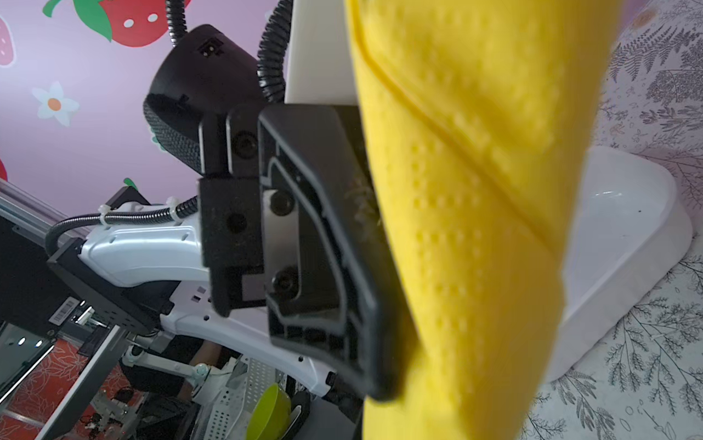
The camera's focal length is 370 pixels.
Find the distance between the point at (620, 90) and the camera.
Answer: I'd say 19.3 inches.
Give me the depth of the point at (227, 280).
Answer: 5.1 inches or so.
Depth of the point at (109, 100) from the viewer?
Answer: Its depth is about 25.2 inches.
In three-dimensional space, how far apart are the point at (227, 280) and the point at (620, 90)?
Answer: I get 23.7 inches.
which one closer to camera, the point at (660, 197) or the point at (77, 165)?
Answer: The point at (660, 197), I think.
